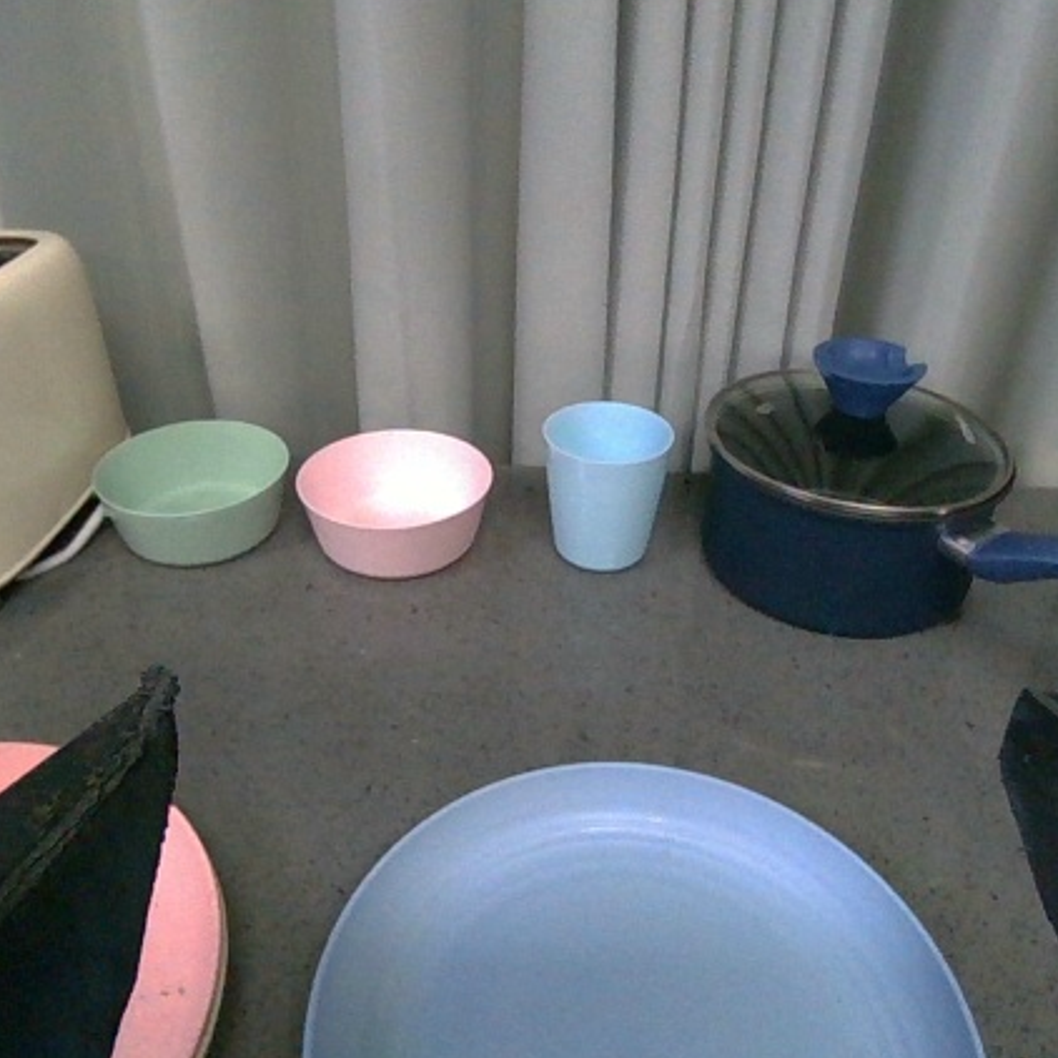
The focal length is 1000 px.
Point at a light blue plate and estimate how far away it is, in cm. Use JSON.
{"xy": [610, 921], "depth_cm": 38.4}
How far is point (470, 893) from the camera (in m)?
0.388
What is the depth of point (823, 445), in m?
0.544
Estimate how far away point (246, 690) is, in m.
0.502
